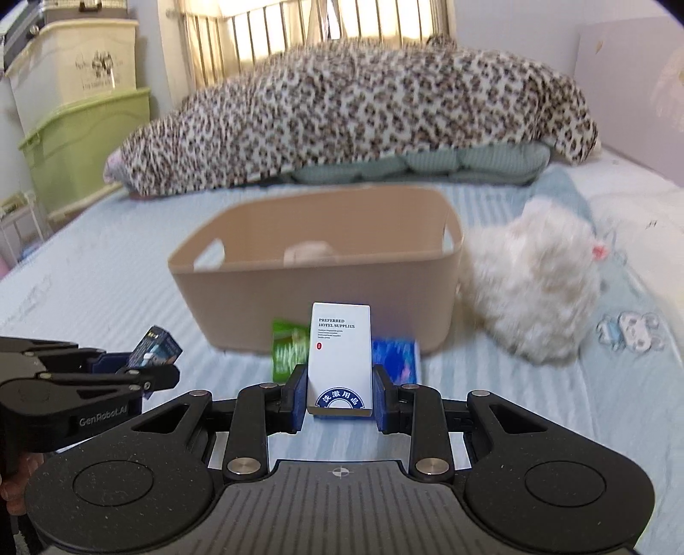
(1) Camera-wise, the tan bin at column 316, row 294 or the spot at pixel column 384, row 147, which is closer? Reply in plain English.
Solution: In this photo, of the tan bin at column 316, row 294 and the spot at pixel column 384, row 147, the one closer to the camera is the tan bin at column 316, row 294.
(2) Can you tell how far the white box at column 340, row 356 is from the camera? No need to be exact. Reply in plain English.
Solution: The white box at column 340, row 356 has a depth from the camera of 6 inches.
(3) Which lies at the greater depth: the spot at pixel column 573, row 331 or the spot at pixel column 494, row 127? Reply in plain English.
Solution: Ranking the spot at pixel column 573, row 331 and the spot at pixel column 494, row 127 by depth, the farther comes out as the spot at pixel column 494, row 127.
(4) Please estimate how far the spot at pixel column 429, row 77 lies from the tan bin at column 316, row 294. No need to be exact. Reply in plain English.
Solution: The tan bin at column 316, row 294 lies at a distance from the spot at pixel column 429, row 77 of about 26 inches.
